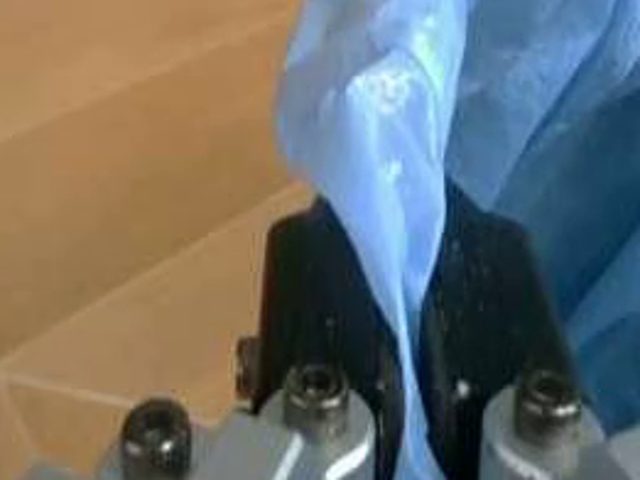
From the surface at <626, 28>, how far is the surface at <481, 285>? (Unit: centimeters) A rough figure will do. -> Somewhere around 8 centimeters.
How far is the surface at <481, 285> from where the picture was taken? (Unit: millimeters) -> The surface at <481, 285> sits about 112 millimeters away.
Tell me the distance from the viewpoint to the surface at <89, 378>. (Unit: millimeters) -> 519 millimeters.
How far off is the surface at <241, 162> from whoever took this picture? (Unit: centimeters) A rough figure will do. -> 66 centimeters.
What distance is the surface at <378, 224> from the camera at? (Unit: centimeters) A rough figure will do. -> 10 centimeters.
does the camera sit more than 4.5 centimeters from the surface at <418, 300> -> Yes.
